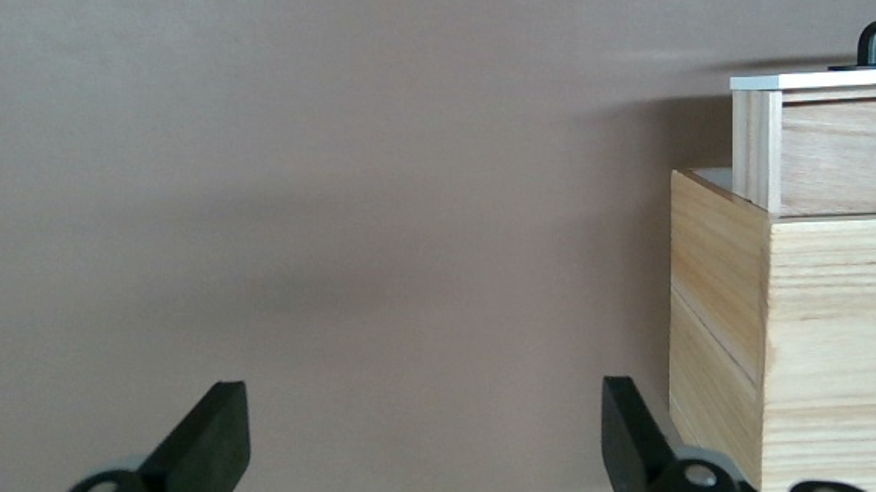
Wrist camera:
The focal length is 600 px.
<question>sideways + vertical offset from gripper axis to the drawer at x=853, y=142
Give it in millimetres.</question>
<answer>Move the gripper 257 millimetres right and 57 millimetres up.</answer>
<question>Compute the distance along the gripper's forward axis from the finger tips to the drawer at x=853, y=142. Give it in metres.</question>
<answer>It's 0.219 metres.</answer>
